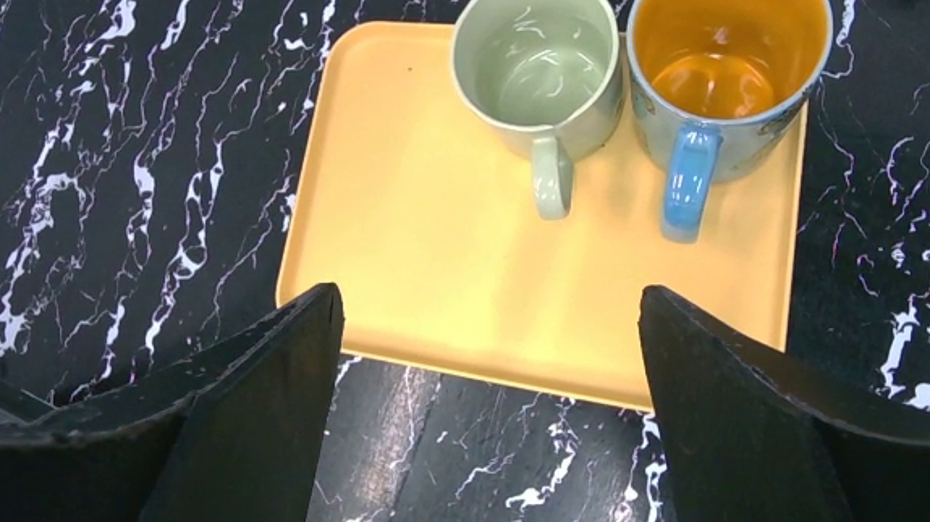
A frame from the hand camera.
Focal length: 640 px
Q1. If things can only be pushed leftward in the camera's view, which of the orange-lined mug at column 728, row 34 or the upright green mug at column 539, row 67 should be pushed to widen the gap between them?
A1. The upright green mug.

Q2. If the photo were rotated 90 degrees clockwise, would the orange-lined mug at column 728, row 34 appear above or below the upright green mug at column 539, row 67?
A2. Below.

